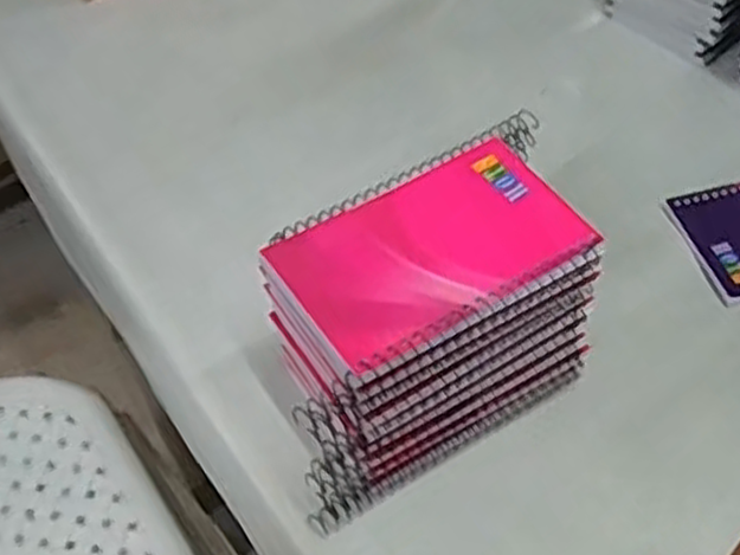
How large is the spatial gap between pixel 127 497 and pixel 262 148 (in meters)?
0.314

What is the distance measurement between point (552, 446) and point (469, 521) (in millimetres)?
55

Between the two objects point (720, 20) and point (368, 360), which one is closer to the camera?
point (368, 360)

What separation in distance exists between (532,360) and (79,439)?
0.458 meters

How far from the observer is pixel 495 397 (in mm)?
420

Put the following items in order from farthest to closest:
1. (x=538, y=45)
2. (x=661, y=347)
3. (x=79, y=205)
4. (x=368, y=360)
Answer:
(x=538, y=45), (x=79, y=205), (x=661, y=347), (x=368, y=360)

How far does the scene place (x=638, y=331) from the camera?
0.468m

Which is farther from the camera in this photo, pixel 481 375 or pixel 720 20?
pixel 720 20

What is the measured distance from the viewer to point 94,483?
0.725 meters

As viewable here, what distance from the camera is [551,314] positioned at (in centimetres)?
39.9

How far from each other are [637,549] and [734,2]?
0.396m

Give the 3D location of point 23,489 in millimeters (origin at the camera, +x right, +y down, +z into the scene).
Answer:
(-278, 170, 726)

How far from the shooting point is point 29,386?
2.530ft

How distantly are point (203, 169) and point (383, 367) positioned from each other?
276mm

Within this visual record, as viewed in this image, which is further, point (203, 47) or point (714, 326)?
point (203, 47)

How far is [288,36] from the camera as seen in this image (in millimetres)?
638

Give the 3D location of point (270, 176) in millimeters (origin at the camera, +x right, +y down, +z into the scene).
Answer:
(-64, -65, 571)

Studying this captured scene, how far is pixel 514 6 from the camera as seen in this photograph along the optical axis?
72.0 centimetres

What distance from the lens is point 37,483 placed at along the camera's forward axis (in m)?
0.728

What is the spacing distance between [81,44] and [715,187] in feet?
1.536

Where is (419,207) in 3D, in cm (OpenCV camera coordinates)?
(2.3, -3.2, 39.9)

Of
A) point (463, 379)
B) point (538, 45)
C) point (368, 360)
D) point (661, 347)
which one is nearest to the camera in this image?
point (368, 360)

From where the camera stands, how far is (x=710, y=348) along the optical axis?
18.16 inches
